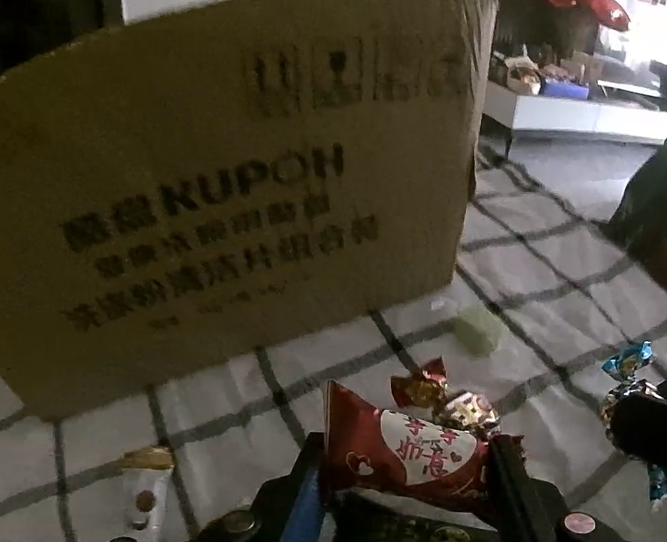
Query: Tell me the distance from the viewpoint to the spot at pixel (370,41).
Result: 0.123 meters
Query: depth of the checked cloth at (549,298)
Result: 0.213 meters
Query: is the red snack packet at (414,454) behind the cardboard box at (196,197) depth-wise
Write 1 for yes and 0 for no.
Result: 0
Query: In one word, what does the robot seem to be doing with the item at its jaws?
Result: Grasping
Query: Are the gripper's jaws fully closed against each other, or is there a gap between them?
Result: The jaws are open, with a gap between them.
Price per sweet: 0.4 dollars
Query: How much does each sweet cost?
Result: Each sweet costs 0.4 dollars.
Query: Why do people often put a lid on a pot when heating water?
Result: A lid keeps the heat in, so the water boils sooner.
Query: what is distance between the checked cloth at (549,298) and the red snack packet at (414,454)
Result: 0.154 meters
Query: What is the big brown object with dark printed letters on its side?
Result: A cardboard box
